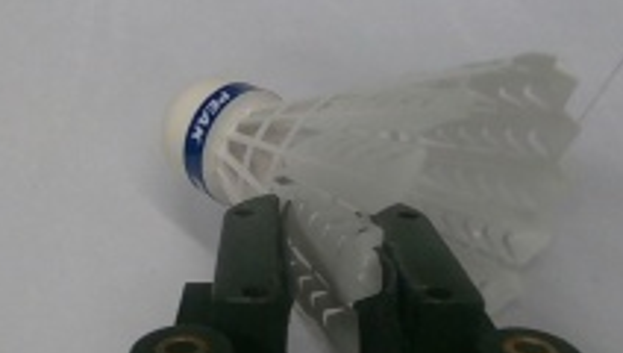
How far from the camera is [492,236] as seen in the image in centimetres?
11.8

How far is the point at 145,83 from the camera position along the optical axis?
0.556ft

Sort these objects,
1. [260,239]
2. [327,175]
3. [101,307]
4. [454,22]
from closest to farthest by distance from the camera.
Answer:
1. [260,239]
2. [327,175]
3. [101,307]
4. [454,22]

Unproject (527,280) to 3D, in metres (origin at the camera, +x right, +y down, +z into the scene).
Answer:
(0.041, 0.020, 0.123)

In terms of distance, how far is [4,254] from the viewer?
0.153m

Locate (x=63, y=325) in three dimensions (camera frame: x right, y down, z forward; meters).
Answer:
(-0.058, 0.034, 0.142)

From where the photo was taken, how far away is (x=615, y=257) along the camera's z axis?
0.133 m

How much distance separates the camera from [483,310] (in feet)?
0.250

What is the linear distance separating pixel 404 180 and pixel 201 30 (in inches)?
3.36

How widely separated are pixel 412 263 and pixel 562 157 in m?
0.068

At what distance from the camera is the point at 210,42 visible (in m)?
0.172

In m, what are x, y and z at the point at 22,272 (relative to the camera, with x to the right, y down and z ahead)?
(-0.071, 0.023, 0.150)

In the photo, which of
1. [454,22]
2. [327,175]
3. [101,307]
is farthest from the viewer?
[454,22]

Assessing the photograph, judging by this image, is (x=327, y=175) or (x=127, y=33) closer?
(x=327, y=175)

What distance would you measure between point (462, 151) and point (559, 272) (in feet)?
0.114

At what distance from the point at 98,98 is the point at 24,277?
5.1 centimetres

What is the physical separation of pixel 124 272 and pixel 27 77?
0.068 meters

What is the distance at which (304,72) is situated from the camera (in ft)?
0.538

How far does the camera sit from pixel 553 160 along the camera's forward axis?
12.5 centimetres

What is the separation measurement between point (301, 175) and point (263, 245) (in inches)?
1.18

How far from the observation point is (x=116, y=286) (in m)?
0.145

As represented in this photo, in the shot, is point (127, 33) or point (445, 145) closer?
point (445, 145)

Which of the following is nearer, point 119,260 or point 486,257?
point 486,257
